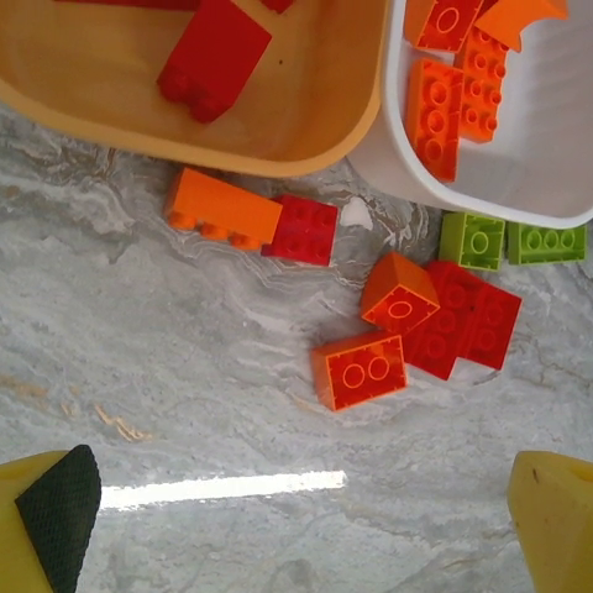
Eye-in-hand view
After a vertical flip (top swapped with bottom), which half of the image would the orange brick near (203,203) be in, left or right? Left.
Should a gripper that must stay clear of the orange brick near (203,203) avoid moving right from the lime green lego near (472,240), as seen by the camera? No.
Does a rightward nudge carry the lime green lego near (472,240) away from the centre or toward the centre of the image? Away from the centre.
